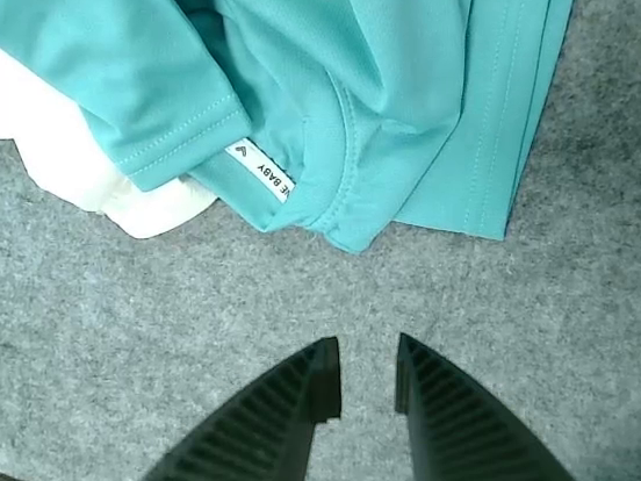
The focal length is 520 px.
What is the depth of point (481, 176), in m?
0.22
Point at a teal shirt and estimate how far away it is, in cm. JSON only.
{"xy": [393, 97], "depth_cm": 19.9}
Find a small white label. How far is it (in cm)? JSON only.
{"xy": [244, 151], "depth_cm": 23.1}
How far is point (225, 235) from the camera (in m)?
0.25
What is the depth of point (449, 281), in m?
0.24
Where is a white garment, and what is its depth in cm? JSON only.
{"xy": [63, 157], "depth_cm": 21.6}
